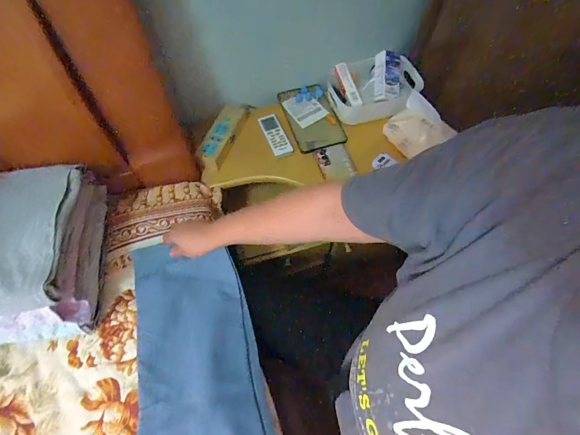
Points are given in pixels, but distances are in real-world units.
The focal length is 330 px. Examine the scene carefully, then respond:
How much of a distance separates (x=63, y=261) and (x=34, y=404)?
249mm

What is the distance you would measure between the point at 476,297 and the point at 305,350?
1.408 feet

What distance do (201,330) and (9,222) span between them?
0.34m

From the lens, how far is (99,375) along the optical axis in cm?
51.6

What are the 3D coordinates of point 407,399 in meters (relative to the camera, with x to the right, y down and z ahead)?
(0.091, 0.141, 0.258)

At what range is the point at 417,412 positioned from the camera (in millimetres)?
252

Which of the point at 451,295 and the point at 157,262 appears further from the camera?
the point at 157,262

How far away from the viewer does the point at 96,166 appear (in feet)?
1.99

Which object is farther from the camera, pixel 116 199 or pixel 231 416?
pixel 116 199

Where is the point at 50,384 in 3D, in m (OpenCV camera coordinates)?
(-0.390, 0.272, 0.514)

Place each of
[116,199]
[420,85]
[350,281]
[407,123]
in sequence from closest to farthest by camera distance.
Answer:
1. [350,281]
2. [116,199]
3. [407,123]
4. [420,85]

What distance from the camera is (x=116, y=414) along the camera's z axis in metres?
0.49

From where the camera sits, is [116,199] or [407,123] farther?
[407,123]

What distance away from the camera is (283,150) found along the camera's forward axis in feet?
2.47

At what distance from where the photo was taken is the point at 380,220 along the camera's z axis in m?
0.34

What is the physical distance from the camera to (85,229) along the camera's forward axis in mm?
533

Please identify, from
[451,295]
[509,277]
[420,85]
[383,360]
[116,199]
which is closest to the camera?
[509,277]

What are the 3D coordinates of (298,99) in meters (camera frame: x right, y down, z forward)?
(0.021, -0.306, 0.853)

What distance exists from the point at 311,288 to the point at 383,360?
312 mm

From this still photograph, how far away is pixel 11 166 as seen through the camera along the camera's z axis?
0.55 metres

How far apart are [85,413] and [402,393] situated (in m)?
0.50

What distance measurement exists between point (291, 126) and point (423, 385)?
0.66 m

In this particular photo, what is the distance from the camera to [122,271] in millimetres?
583
